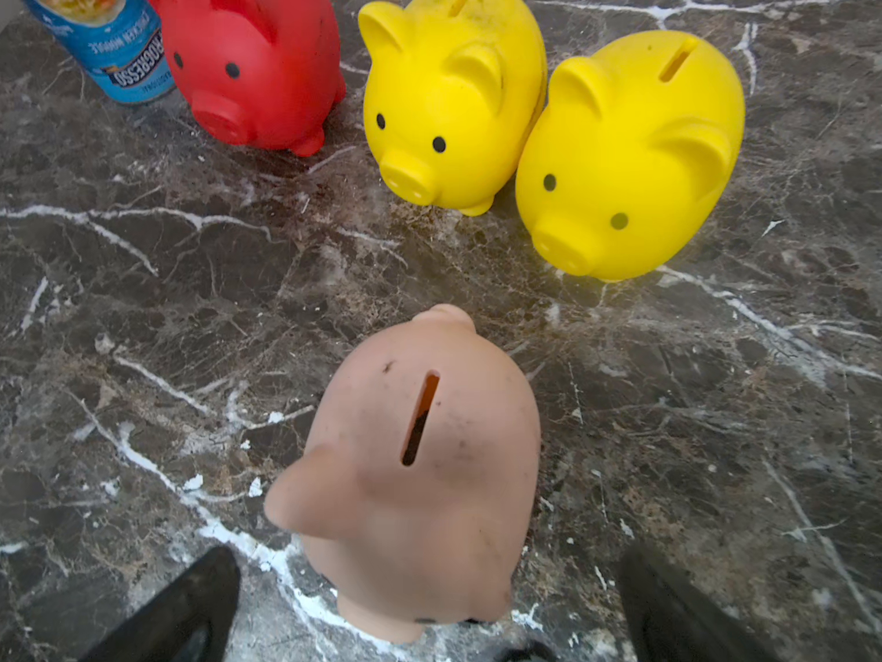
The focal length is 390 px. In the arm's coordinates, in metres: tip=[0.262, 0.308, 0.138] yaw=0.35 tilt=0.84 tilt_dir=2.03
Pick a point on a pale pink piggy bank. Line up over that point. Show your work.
Pale pink piggy bank: at (405, 496)
Spot straight below the gripper: (441, 555)
Error right in the picture ≈ -0.011 m
Error up in the picture ≈ 0.016 m
Picture right, in the arm's axes = (cos(yaw), sin(yaw)) = (cos(0.35), sin(0.35)) = (0.939, 0.343)
Picture up, in the arm's axes = (-sin(yaw), cos(yaw)) = (-0.343, 0.939)
Move = error right × picture right + error up × picture up = -0.011 × (0.939, 0.343) + 0.016 × (-0.343, 0.939) = (-0.016, 0.011) m
Goal = tip + move = (0.262, 0.308) + (-0.016, 0.011) = (0.246, 0.319) m
Distance to move = √((-0.016)² + 0.011²) = 0.019 m
Already lined up (within 0.02 m)? 0.019 < 0.02, so yes
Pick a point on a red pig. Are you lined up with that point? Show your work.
Red pig: at (251, 54)
Spot straight below the gripper: (441, 555)
Error right in the picture ≈ -0.109 m
Error up in the picture ≈ 0.238 m
Picture right, in the arm's axes = (cos(yaw), sin(yaw)) = (cos(0.35), sin(0.35)) = (0.939, 0.343)
Picture up, in the arm's axes = (-sin(yaw), cos(yaw)) = (-0.343, 0.939)
Move = error right × picture right + error up × picture up = -0.109 × (0.939, 0.343) + 0.238 × (-0.343, 0.939) = (-0.184, 0.186) m
Goal = tip + move = (0.262, 0.308) + (-0.184, 0.186) = (0.078, 0.494) m
Distance to move = √((-0.184)² + 0.186²) = 0.262 m
Lined up (within 0.02 m)? 0.262 ≥ 0.02, so no
